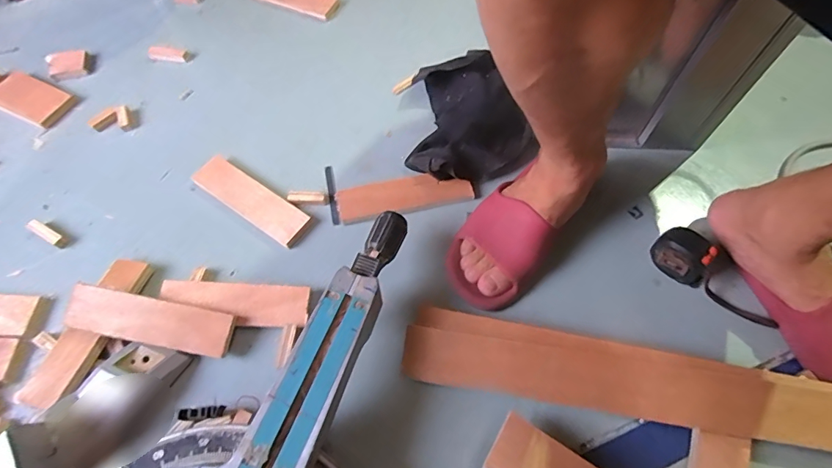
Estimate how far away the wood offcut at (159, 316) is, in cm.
51.1
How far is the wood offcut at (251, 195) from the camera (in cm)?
62.2
